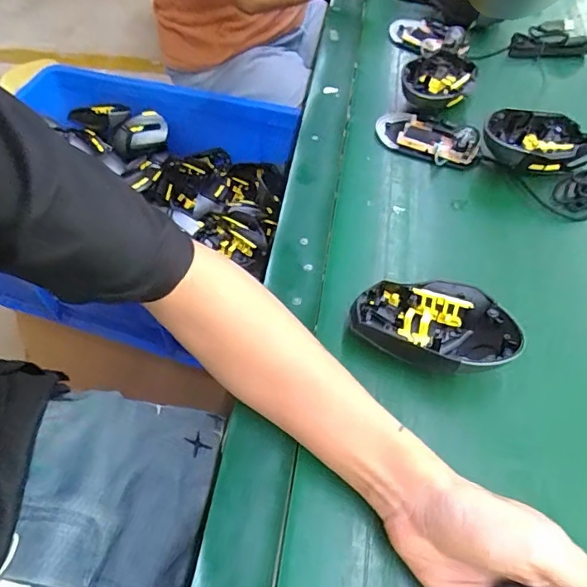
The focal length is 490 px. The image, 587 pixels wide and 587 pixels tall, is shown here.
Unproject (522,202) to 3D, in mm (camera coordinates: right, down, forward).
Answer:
(219, -86, 486)

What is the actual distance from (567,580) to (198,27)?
38.76 inches

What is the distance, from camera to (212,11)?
90.4cm

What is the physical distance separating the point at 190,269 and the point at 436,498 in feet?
0.696

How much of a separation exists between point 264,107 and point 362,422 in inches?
27.44

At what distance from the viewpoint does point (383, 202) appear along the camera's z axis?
0.494 m

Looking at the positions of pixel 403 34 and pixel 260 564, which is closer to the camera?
pixel 260 564

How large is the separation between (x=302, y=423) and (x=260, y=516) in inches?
2.58

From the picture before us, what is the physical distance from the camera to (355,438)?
0.298m

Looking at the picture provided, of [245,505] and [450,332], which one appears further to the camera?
[450,332]

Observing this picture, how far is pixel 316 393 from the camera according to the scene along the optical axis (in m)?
0.309

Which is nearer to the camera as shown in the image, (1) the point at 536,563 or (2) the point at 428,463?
(1) the point at 536,563

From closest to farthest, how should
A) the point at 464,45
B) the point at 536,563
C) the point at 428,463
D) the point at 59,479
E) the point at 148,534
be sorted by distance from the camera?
1. the point at 536,563
2. the point at 428,463
3. the point at 59,479
4. the point at 148,534
5. the point at 464,45

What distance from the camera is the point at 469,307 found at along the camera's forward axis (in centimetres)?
37.6

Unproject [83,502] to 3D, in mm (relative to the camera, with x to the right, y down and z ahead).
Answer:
(-154, 152, 347)

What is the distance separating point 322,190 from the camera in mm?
511

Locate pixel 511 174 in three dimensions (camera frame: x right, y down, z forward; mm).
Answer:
(214, -117, 501)

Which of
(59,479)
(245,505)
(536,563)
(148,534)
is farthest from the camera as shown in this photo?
(148,534)

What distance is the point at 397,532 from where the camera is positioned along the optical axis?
28.5 cm

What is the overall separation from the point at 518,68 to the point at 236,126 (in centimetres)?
47.7

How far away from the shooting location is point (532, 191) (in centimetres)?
49.0

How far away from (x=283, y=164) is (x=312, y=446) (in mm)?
689

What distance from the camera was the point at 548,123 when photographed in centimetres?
51.8
